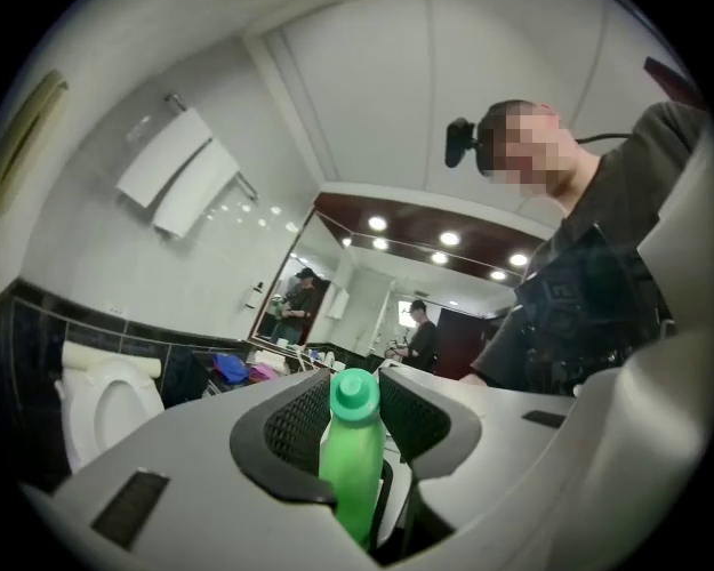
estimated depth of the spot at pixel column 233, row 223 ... 27.9 in
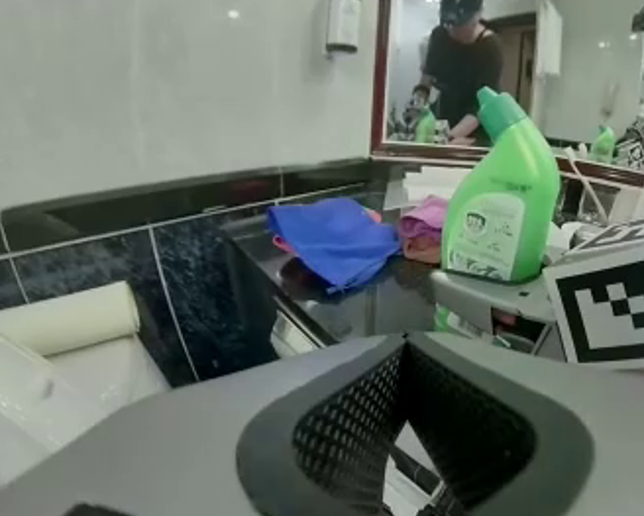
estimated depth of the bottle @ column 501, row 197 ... 7.1 in
